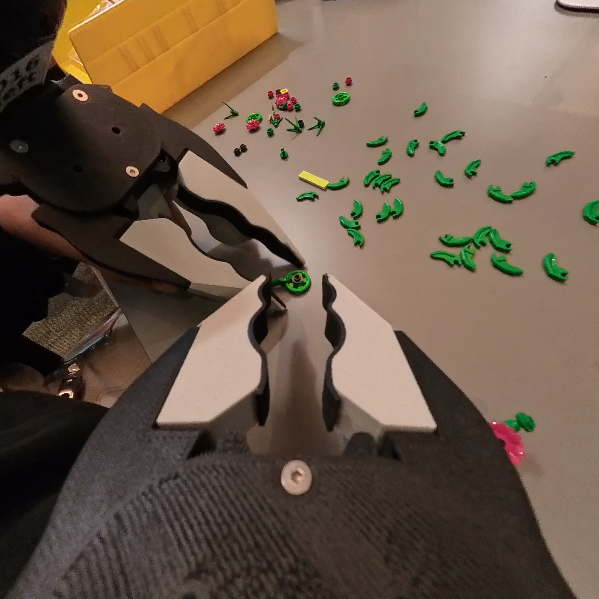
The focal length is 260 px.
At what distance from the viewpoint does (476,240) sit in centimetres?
17.2

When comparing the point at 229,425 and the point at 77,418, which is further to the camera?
the point at 77,418

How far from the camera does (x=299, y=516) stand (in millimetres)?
45

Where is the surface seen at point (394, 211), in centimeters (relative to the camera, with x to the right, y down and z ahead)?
(7.3, -6.8, 19.8)

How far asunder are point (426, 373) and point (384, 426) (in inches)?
0.93

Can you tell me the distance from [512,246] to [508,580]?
185mm

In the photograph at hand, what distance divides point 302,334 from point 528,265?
14.8 cm

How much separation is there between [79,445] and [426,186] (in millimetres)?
301

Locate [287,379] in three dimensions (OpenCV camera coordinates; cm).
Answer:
(-0.7, 5.0, 16.2)

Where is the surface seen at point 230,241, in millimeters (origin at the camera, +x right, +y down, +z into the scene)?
(-56, -47, 211)

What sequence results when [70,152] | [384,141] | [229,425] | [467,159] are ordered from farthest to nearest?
[384,141] → [467,159] → [70,152] → [229,425]

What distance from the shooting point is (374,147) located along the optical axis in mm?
239

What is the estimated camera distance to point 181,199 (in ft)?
0.525

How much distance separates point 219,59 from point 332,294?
17.41 inches

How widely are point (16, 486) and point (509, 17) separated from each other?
0.573 metres

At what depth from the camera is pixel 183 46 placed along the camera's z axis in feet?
1.086

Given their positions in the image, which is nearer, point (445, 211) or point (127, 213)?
point (127, 213)

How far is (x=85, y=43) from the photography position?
27.2 cm

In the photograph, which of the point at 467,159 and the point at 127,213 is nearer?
the point at 127,213

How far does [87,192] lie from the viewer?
0.124 metres

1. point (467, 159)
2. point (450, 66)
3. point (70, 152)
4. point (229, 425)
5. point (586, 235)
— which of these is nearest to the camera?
point (229, 425)

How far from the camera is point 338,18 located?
1.231 feet

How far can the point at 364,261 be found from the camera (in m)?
0.188
